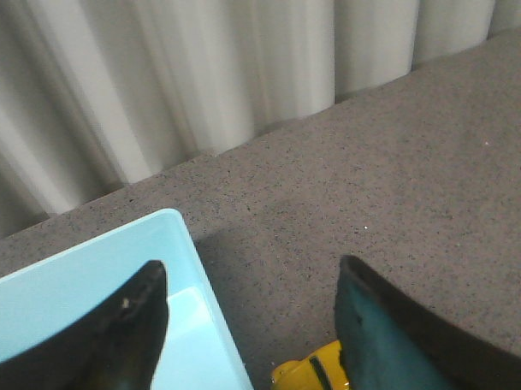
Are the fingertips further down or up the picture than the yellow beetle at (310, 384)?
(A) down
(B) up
(B)
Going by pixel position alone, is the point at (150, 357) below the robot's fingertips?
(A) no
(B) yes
(B)
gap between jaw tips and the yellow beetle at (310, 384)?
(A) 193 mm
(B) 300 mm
(A)
